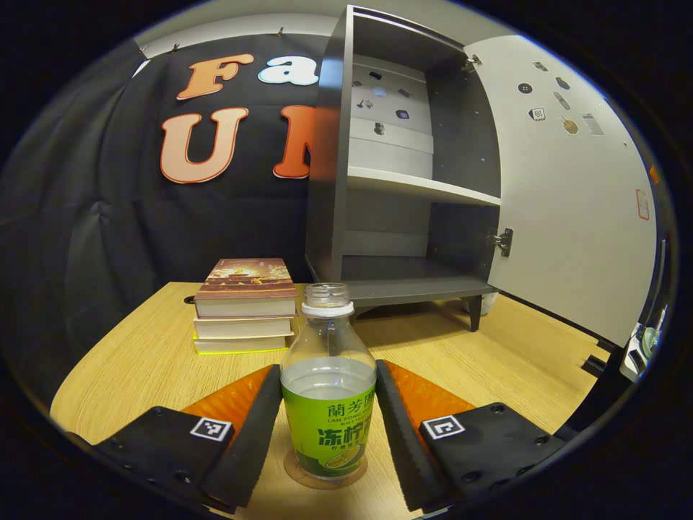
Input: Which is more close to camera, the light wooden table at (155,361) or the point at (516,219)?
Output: light wooden table at (155,361)
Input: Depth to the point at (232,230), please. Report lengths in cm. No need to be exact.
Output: 71
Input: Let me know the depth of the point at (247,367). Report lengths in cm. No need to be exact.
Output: 32
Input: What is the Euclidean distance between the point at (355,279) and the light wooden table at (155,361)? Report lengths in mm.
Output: 421
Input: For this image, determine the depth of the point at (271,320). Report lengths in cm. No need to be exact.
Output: 38
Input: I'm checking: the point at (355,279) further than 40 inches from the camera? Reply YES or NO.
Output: NO
